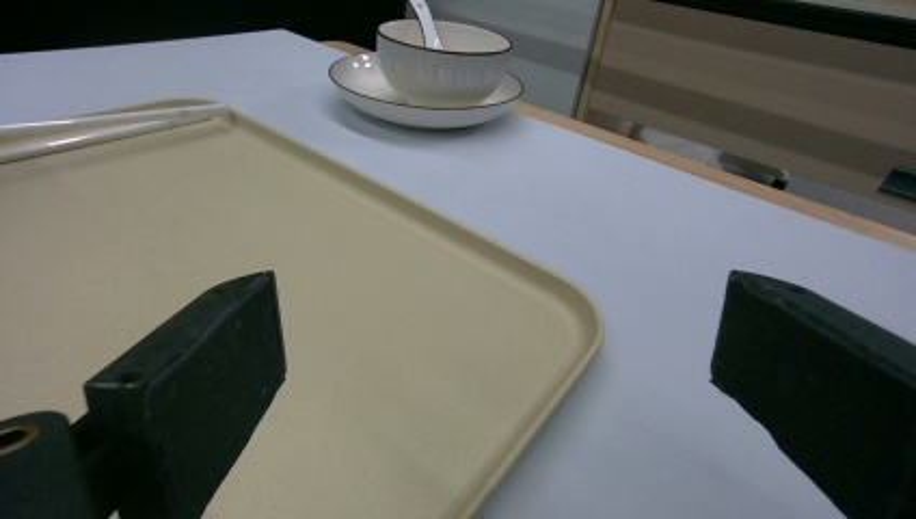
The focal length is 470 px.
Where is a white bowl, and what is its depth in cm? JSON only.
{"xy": [450, 76], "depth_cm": 36.8}
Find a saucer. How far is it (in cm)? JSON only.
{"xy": [355, 72], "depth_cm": 44.8}
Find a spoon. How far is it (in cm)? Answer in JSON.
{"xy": [428, 27], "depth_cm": 43.1}
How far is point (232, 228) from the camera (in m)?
0.261
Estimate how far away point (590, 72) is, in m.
1.424
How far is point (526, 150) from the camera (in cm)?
39.9
